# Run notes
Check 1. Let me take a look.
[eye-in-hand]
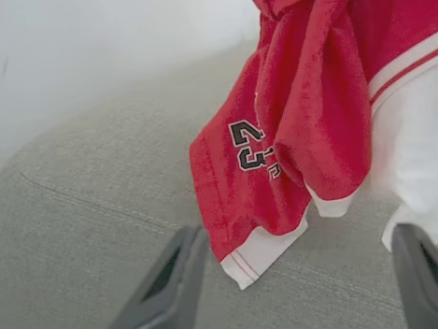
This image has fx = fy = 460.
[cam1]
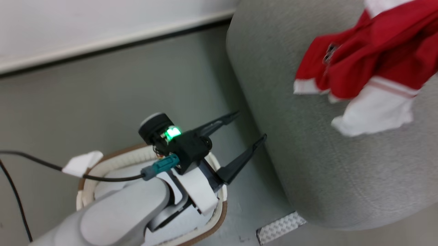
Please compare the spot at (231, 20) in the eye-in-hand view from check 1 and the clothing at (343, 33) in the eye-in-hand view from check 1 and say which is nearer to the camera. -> The clothing at (343, 33) in the eye-in-hand view from check 1.
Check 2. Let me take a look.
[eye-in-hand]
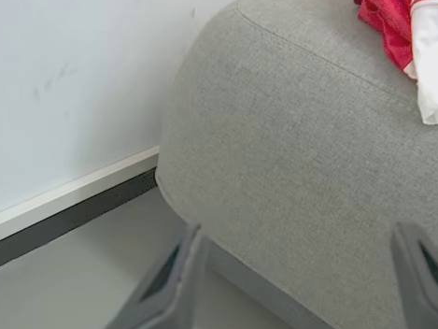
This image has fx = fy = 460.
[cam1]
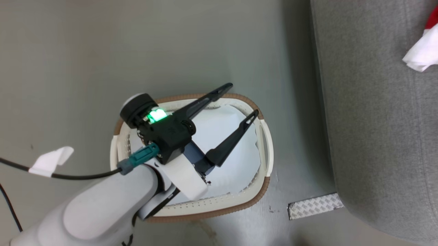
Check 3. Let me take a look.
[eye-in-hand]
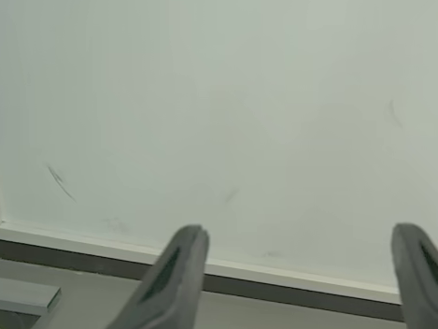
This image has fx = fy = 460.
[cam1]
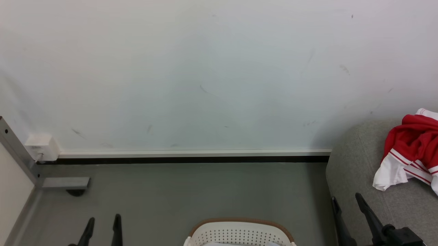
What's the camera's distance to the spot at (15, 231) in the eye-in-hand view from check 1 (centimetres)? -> 40.6cm.
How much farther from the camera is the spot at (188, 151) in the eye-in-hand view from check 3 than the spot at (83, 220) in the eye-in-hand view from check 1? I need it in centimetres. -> 28.9cm.
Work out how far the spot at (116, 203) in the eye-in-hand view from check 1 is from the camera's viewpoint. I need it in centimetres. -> 38.1cm.
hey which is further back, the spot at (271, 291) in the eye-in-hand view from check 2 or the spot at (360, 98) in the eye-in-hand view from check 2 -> The spot at (271, 291) in the eye-in-hand view from check 2.
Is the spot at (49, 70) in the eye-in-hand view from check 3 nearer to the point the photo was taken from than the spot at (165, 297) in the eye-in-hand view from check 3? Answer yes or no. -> No.
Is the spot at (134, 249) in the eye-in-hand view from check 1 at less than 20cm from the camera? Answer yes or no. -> No.
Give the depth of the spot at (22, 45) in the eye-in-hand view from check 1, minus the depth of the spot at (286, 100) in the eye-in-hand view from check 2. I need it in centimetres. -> 18.2cm.
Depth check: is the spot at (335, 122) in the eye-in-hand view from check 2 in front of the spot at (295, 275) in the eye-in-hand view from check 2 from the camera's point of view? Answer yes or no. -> Yes.
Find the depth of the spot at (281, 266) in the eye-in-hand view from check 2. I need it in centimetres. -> 42.6cm.
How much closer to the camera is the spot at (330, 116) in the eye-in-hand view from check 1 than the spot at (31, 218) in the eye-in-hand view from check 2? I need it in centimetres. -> 27.3cm.
